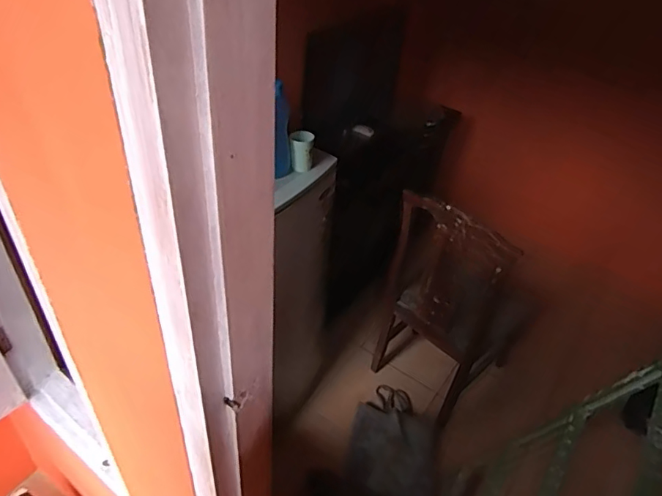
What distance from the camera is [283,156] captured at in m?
1.336

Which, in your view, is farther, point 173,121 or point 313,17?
point 313,17

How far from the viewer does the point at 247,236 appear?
397mm

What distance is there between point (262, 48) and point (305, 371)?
5.404ft

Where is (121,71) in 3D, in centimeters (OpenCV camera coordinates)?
(-12.4, -10.4, 29.0)

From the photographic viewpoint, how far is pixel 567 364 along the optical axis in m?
2.401

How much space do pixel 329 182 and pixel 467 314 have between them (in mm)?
667

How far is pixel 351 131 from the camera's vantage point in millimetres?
2188

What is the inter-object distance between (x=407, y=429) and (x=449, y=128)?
5.286ft

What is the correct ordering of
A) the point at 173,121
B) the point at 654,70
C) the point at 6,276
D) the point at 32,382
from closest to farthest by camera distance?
1. the point at 173,121
2. the point at 6,276
3. the point at 32,382
4. the point at 654,70

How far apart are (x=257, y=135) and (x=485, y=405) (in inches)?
98.42

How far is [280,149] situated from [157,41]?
106.5 centimetres

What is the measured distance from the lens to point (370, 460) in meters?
1.831

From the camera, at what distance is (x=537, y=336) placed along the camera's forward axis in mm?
2552

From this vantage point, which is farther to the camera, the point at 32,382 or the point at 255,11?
the point at 32,382

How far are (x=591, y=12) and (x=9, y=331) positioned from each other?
2754mm

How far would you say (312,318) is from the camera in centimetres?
178.9

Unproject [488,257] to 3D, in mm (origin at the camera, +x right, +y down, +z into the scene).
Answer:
(471, 27, 1483)

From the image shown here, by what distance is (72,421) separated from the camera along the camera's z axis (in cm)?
117.8

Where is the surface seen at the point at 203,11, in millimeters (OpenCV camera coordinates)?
(-71, -132, 274)

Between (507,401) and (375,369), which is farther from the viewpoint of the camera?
(507,401)

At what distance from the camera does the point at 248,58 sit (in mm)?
317

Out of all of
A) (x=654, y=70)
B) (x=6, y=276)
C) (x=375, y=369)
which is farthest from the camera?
(x=654, y=70)
